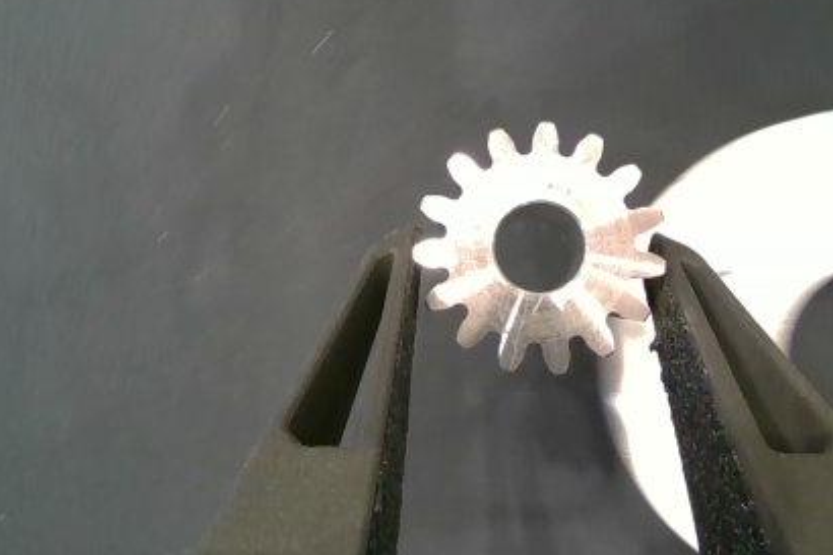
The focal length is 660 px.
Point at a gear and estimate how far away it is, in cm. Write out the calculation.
Pixel: (543, 177)
Edge pixels: (432, 238), (659, 256)
Apparent span = sqrt((659 - 432)**2 + (256 - 238)**2) = 228 px
True span ~ 3.7 cm
Depth = focal length * true span / apparent span = 660 * 3.7 / 228 = 10.7 cm
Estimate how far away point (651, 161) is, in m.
0.190
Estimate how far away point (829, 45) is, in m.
0.190
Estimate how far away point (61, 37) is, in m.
0.195
